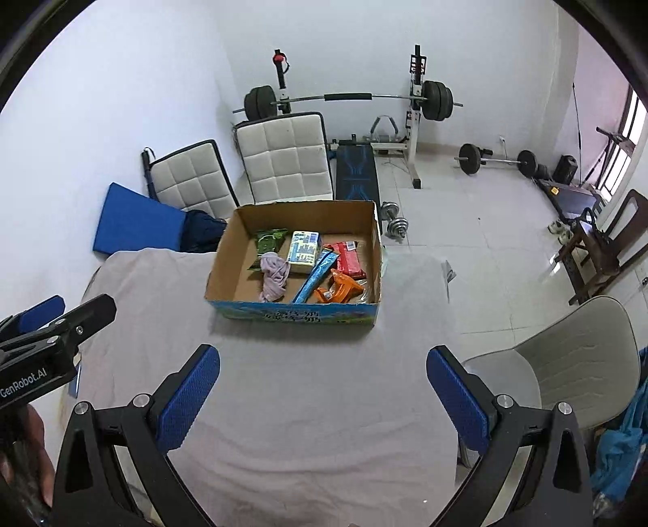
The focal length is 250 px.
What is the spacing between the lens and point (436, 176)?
189.7 centimetres

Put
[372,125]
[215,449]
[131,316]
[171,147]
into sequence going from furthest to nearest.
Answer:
[372,125], [171,147], [131,316], [215,449]

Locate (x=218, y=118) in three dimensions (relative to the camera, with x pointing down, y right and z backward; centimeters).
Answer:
(-120.8, -79.6, -154.1)

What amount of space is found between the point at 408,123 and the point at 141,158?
190.7cm

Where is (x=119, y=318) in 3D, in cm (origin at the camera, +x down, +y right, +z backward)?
(13.1, -62.4, -57.6)

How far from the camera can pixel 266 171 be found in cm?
112.6

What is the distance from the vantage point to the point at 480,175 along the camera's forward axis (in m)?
1.90

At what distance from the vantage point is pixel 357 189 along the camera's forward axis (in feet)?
5.24

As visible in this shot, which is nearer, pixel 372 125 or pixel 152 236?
pixel 152 236

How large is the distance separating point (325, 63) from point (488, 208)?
1751 mm

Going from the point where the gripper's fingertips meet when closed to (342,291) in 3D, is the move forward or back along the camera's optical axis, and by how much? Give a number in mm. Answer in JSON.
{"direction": "forward", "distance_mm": 365}

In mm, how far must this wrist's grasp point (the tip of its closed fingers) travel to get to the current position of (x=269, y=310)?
359

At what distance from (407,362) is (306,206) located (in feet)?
1.37

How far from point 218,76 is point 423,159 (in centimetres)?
195.4

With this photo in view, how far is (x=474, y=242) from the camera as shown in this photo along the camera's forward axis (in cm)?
148.6

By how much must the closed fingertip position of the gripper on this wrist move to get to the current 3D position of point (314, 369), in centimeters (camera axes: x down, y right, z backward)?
(15.1, -1.6, -34.8)

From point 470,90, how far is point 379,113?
89.5 centimetres

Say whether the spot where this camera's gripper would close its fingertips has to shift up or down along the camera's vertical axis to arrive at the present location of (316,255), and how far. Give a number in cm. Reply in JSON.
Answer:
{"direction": "up", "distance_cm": 8.3}

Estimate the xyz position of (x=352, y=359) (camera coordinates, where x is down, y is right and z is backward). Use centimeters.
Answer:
(16.8, 6.1, -48.0)

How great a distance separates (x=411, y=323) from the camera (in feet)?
1.66

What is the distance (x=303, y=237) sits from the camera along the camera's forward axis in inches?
23.27

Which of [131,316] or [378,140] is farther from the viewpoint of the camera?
[378,140]

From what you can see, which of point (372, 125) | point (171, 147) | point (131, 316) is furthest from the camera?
point (372, 125)

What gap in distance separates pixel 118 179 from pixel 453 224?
2.01m

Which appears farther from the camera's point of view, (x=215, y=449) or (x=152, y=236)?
(x=152, y=236)

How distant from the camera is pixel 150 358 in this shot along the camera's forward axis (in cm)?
50.7

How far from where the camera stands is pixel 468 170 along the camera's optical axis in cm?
184.0
